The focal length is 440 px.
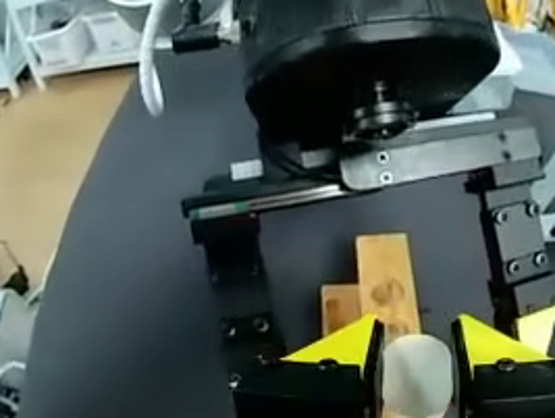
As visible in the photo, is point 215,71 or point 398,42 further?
point 215,71

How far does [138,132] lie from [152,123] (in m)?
0.023

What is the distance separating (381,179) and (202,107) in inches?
18.38

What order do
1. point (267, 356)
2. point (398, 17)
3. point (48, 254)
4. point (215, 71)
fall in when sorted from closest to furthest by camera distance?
point (398, 17) → point (267, 356) → point (215, 71) → point (48, 254)

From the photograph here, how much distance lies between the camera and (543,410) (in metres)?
0.067

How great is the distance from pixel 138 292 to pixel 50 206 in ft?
4.794

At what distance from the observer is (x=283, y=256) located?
407mm

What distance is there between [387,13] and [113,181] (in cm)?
48.4

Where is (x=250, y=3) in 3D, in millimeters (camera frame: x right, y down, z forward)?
(-9, -48, 97)

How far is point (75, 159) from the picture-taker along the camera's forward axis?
178.2 cm

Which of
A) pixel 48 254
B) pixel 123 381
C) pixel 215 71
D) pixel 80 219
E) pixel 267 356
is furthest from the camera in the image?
pixel 48 254

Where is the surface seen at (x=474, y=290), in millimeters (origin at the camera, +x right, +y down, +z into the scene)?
(165, 73, 346)

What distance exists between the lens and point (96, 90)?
6.862ft

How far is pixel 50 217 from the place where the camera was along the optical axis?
1589 millimetres

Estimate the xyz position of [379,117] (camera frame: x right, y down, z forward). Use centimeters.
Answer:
(2.5, -2.2, 10.4)

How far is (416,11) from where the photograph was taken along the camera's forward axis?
79 mm

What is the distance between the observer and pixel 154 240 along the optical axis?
0.443 metres

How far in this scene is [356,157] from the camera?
143 millimetres

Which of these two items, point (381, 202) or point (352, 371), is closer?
point (352, 371)

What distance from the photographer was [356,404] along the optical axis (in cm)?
7.7

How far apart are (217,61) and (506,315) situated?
0.588 metres

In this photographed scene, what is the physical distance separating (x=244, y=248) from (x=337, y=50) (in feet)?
0.304

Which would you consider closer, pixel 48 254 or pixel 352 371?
pixel 352 371
